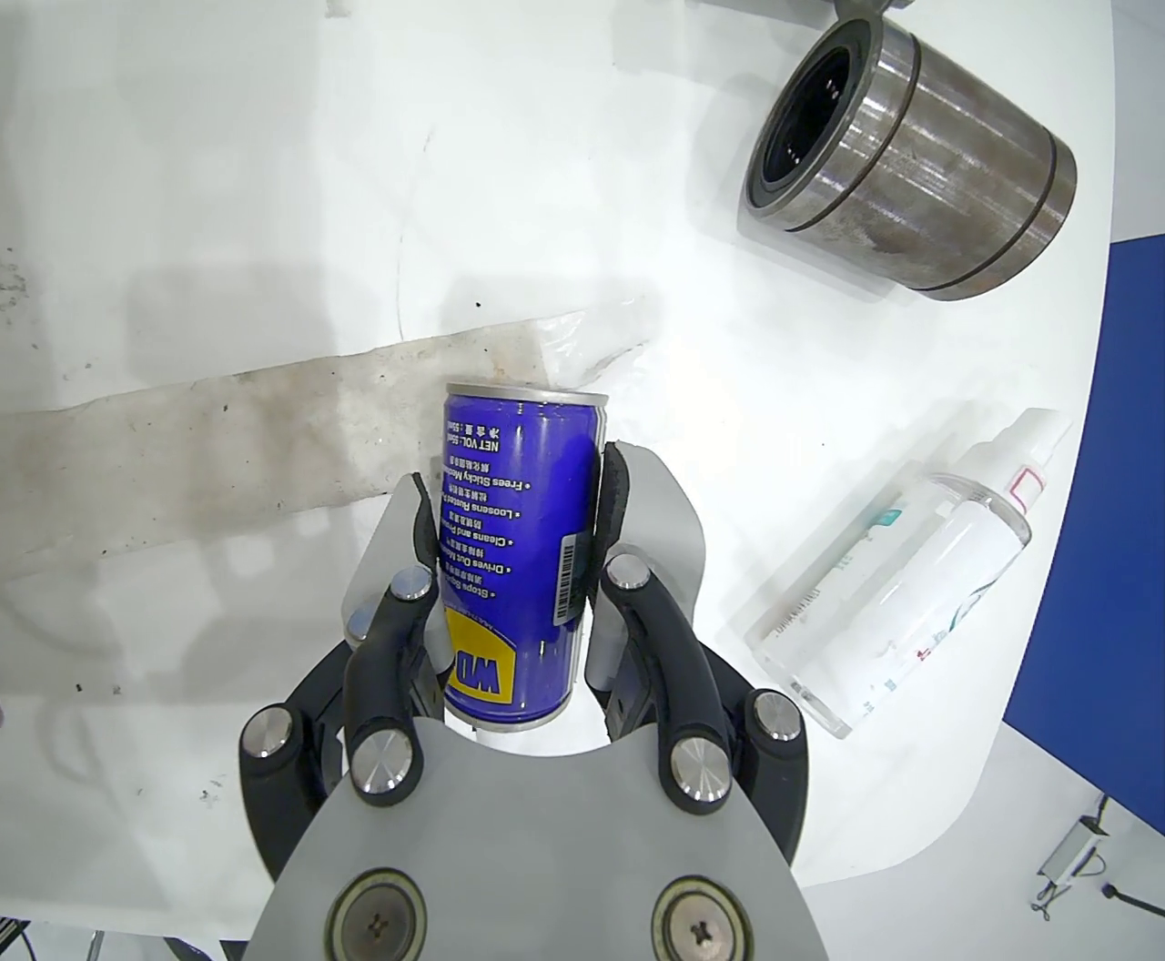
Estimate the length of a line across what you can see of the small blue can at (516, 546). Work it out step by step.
Actual span ≈ 8.3 cm
Edges: (505, 729), (526, 390)
Span in the image = √((526 - 505)² + (729 - 390)²) = 340 px
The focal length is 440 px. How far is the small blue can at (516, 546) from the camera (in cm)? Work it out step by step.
Depth = focal length × actual span / span in the image = 440 × 8.3 / 340 = 10.7 cm
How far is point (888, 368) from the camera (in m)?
0.155
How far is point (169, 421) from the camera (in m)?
0.136
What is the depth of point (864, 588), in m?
0.146
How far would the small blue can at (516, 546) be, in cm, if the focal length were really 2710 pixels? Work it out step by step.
Depth = focal length × actual span / span in the image = 2710 × 8.3 / 340 = 66.2 cm
